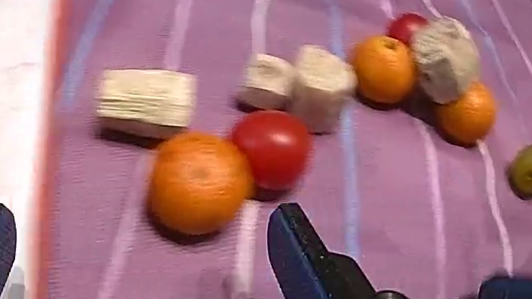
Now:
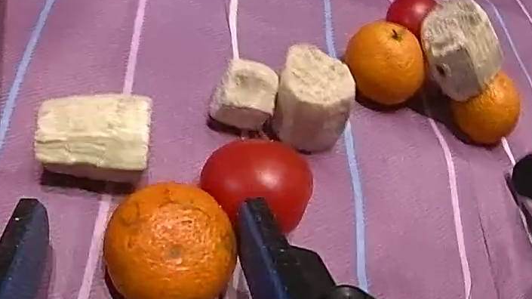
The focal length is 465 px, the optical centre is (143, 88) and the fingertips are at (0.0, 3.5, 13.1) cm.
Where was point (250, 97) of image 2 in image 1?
[270, 83]
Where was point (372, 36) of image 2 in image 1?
[371, 45]
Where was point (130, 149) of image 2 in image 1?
[175, 110]
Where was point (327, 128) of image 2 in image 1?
[330, 113]
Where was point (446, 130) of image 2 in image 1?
[430, 129]
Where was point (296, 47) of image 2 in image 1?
[307, 47]
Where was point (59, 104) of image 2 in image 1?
[117, 74]
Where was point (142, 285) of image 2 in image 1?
[176, 200]
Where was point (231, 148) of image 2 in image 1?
[253, 117]
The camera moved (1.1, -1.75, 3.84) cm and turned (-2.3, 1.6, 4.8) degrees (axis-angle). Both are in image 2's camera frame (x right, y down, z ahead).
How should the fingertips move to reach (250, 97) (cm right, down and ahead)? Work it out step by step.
Same point in image 1: (270, 83)
Lens distortion: small
Without the rotation = (270, 83) rotated by (2.3, -1.6, -4.8) degrees = (255, 54)
Parallax in y = 54 - 97 = -43 px
Pixels from centre = 54 - 88 = -34 px
Depth = (focal length * move down - pixels from centre * move ahead) / parallax = (465 * (-1.75) - (-34) * 3.84) / (-43) = (-813.75 - (-130.56)) / (-43) = -683.19 / (-43) = 15.9 cm
Right of the camera = (x - centre x) * depth / focal length = (250 - 143) * 15.9 / 465 = 3.7 cm
Down from the camera = (y - centre y) * depth / focal length = (97 - 88) * 15.9 / 465 = 0.3 cm
From the fingertips = (right, down, depth) - fingertips = (3.7, 0.3, 15.9) - (0.0, 3.5, 13.1) = (3.7, -3.2, 2.8) cm
If I closed now, would that point be between the fingertips? no
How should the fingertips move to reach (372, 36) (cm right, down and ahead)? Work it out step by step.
Same point in image 1: (371, 45)
Lens distortion: too large to triangulate
Depth ~ 16.9 cm
Right of the camera ~ 9.2 cm
Down from the camera ~ -2.1 cm
From the fingertips = (right, down, depth) - fingertips = (9.2, -2.1, 16.9) - (0.0, 3.5, 13.1) = (9.2, -5.6, 3.8) cm
If I closed now, would that point be between the fingertips? no
